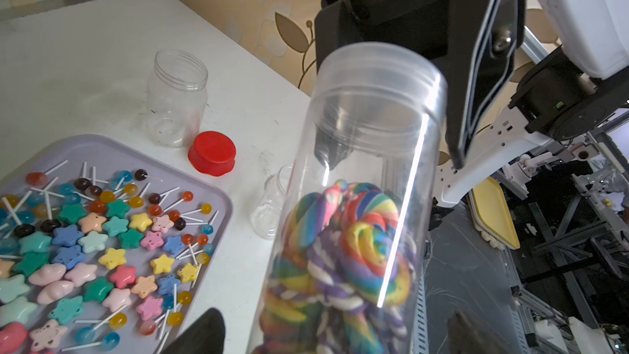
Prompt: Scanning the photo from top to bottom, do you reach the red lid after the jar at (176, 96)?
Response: yes

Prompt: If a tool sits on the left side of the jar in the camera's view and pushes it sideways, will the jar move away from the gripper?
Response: no

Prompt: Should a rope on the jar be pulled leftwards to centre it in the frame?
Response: no

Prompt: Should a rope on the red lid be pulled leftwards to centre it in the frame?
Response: no

